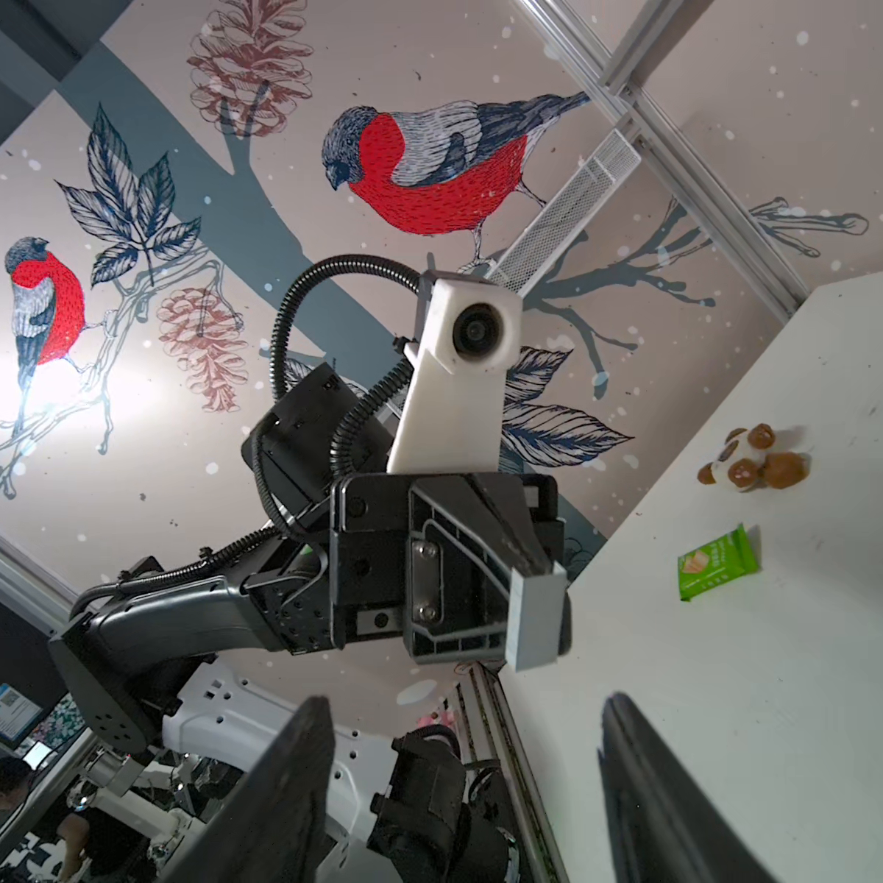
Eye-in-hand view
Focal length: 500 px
Along where the gripper points, the separation between its tips and the small flat silvery-grey staple strip is 3.1 centimeters.
Relative to the end effector, the small flat silvery-grey staple strip falls on the right.
